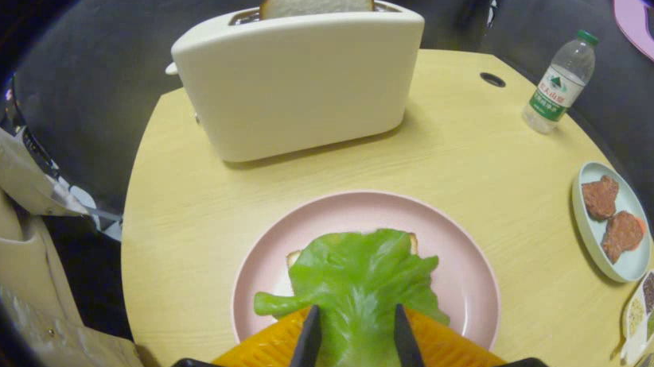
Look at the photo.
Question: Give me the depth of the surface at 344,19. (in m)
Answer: It's 0.155 m away.

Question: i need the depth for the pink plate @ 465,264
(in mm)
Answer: 176 mm or so.

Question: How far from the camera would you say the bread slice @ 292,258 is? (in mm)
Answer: Roughly 182 mm.

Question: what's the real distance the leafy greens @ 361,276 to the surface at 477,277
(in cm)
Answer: About 10.1 cm apart.

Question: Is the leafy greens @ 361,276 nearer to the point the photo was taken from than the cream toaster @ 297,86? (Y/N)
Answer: Y.

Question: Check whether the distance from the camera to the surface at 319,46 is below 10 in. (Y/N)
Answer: Y.

